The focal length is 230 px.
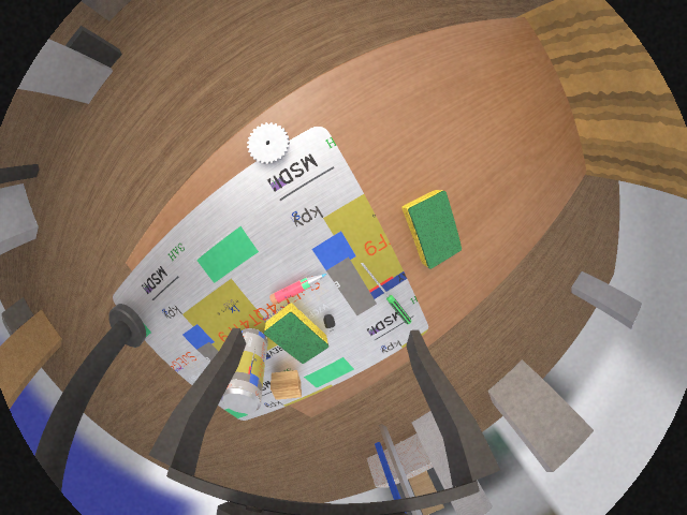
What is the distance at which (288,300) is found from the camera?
0.34m

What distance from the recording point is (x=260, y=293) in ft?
1.06

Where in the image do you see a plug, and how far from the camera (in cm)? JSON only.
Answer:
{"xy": [330, 324], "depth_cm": 34.7}

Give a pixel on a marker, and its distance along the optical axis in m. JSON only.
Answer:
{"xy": [294, 289], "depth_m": 0.314}

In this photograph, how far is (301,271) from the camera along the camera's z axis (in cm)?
32.4

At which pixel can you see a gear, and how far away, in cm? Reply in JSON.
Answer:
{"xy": [268, 136], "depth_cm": 24.2}

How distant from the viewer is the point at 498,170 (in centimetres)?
33.2

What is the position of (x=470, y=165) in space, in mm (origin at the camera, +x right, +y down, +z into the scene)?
(213, -153, 320)

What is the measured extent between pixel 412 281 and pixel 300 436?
205.7 cm

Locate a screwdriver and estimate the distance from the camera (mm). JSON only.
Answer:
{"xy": [392, 300], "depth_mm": 355}

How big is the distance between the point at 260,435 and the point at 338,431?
714 millimetres

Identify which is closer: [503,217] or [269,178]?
[269,178]

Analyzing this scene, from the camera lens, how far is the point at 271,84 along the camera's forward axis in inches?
31.20

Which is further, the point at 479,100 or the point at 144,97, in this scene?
the point at 144,97

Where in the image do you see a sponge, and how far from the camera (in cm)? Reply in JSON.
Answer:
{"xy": [296, 334], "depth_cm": 32.0}

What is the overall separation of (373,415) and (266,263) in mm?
1940

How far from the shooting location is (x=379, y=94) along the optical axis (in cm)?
26.2

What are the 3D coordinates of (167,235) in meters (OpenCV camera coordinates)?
(-0.259, -0.032, 0.267)

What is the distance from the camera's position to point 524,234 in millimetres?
392

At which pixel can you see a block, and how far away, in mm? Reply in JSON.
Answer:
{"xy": [286, 384], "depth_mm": 348}

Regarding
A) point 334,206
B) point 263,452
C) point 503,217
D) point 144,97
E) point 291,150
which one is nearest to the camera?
point 291,150

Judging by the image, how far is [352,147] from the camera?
0.927ft

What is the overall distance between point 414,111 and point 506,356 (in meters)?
2.55
